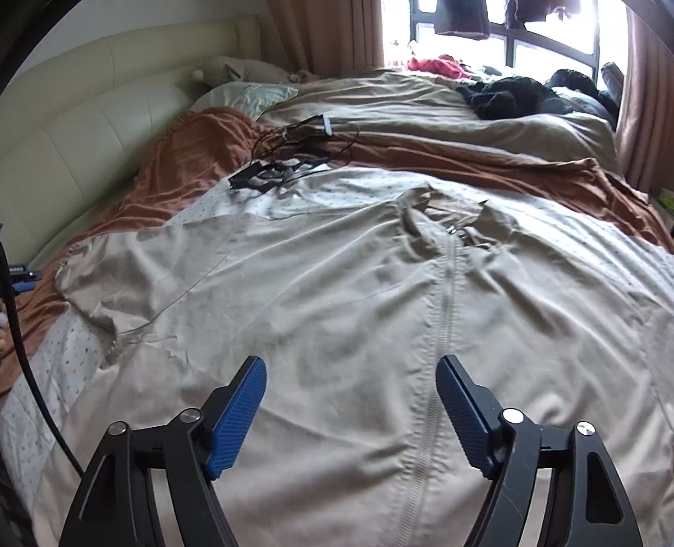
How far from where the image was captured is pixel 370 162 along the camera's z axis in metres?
0.607

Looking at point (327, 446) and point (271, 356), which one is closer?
point (327, 446)

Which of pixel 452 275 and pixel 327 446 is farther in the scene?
pixel 452 275

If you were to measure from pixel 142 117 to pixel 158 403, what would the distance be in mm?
1029

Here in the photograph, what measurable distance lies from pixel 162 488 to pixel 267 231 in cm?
35.8

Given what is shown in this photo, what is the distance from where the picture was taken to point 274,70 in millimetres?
1044

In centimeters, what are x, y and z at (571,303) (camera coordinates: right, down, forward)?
(29.8, 3.5, 25.9)

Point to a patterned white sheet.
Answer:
(62, 365)

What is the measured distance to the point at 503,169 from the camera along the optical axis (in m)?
0.539

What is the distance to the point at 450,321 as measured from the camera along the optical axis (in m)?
0.264

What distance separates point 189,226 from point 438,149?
565 mm

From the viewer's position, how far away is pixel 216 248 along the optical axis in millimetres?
385

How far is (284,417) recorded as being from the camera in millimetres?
198

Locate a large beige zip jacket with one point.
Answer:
[346,301]

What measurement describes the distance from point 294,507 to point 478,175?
61.0 centimetres

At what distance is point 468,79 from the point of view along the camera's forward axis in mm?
1031

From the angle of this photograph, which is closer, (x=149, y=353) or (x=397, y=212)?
(x=149, y=353)

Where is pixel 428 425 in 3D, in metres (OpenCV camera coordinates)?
(0.070, 0.118, 0.186)

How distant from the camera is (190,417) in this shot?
6.8cm
